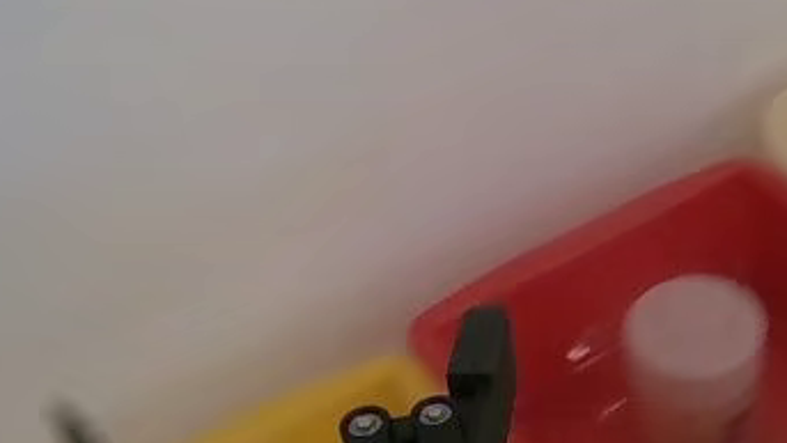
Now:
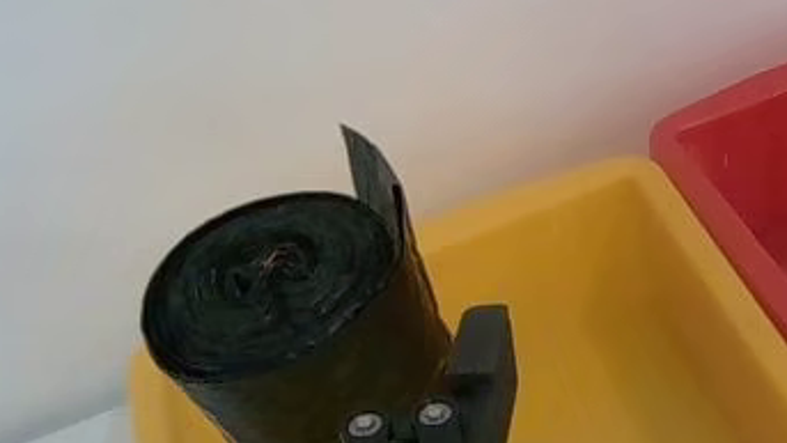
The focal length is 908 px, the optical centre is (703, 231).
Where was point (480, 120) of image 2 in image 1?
[209, 348]
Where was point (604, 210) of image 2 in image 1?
hidden
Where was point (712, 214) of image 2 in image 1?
hidden
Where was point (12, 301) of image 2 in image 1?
out of view
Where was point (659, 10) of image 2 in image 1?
[388, 222]
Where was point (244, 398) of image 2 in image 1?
out of view
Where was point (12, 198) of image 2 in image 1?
out of view
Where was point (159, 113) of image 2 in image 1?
out of view
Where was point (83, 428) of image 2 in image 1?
out of view
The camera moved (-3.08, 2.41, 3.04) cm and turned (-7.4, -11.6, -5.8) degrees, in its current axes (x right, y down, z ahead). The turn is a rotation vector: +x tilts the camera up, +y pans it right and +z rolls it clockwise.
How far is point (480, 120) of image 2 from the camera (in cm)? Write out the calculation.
Same point in image 1: (209, 348)
Lens distortion: small
Corrected for the turn = (209, 348) rotated by (7.4, 11.6, 5.8) degrees = (425, 188)
Parallax in y = 188 - 120 = 68 px
Pixels from centre = 188 - 231 = -43 px
Depth = (focal length × move down - pixels from centre × move ahead) / parallax = (908 × 2.41 - (-43) × 3.04) / 68 = (2188.28 - (-130.72)) / 68 = 2319 / 68 = 34.1 cm
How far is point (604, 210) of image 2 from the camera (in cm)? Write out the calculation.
Same point in image 1: hidden, so can't triangulate
Depth by eye ≈ 31.6 cm
